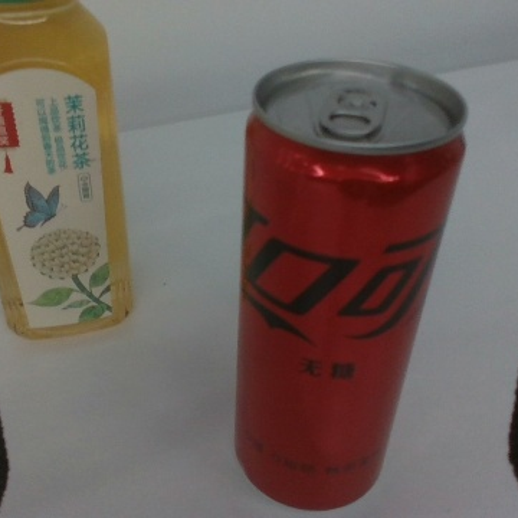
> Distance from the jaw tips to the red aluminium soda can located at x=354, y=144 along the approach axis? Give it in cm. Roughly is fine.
Approx. 5 cm.
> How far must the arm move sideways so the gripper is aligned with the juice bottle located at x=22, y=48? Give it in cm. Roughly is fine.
7 cm left.
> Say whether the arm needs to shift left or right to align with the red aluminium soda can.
Right.
